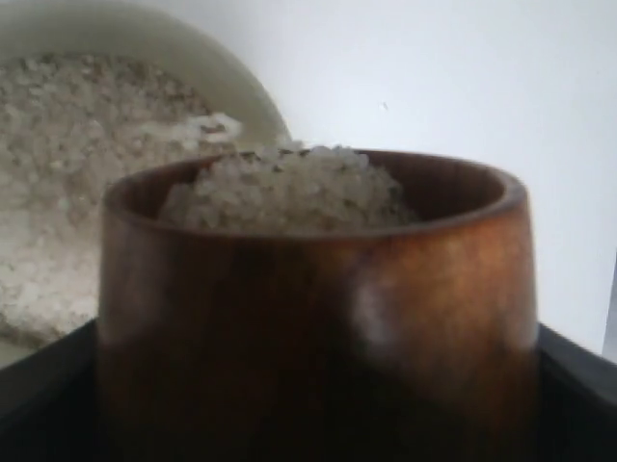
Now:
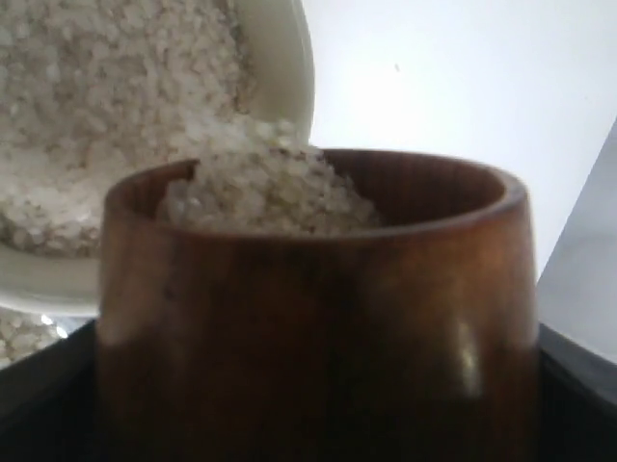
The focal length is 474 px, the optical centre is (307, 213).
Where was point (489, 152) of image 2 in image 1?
[509, 151]
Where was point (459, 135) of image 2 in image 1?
[470, 144]
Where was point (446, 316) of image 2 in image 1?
moved
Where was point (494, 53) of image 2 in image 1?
[480, 59]
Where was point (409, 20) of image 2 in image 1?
[383, 58]
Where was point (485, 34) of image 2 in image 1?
[465, 45]
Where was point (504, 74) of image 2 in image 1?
[499, 75]
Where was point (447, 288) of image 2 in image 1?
moved
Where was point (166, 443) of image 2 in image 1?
on the gripper
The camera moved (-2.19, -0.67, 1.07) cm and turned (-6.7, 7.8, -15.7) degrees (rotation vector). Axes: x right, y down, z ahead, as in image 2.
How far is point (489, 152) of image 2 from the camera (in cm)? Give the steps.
Match in image 1: (509, 151)
Lens distortion: small
With the camera's turn undone = (509, 151) rotated by (6.7, -7.8, 15.7) degrees = (456, 146)
Parallax in x = 456 − 489 = -33 px
Pixels from centre = 456 − 307 = 149 px
Depth = (focal length × move right − pixels from centre × move ahead) ÷ parallax = (474 × (-2.19) − 149 × 1.07) ÷ (-33) = (-1038.06 − 159.43) ÷ (-33) = -1197.49 ÷ (-33) = 36.3 cm
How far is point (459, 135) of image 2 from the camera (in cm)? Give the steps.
Match in image 1: (470, 144)
Lens distortion: small
With the camera's turn undone = (470, 144) rotated by (6.7, -7.8, 15.7) degrees = (423, 128)
Parallax in x = 423 − 459 = -36 px
Pixels from centre = 423 − 307 = 116 px
Depth = (focal length × move right − pixels from centre × move ahead) ÷ parallax = (474 × (-2.19) − 116 × 1.07) ÷ (-36) = (-1038.06 − 124.12) ÷ (-36) = -1162.18 ÷ (-36) = 32.3 cm
